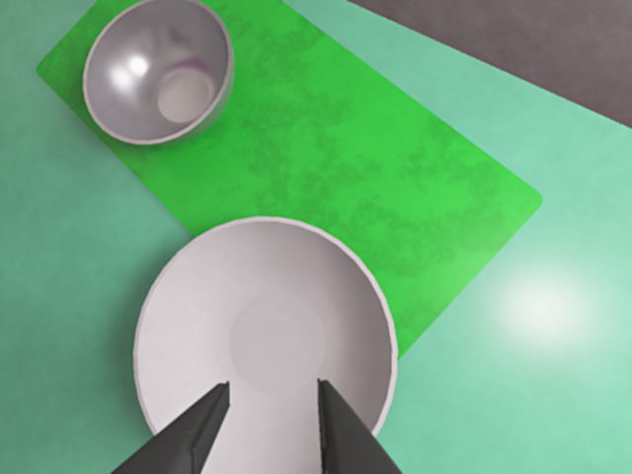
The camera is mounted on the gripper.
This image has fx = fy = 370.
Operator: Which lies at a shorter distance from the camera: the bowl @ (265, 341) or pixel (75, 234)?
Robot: bowl @ (265, 341)
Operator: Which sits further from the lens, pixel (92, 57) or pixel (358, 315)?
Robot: pixel (92, 57)
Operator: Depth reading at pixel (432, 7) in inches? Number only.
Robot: 30.5
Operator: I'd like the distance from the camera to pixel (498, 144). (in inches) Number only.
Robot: 11.4
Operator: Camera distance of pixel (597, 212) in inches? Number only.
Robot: 10.6
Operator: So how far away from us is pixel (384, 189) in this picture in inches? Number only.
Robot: 11.7
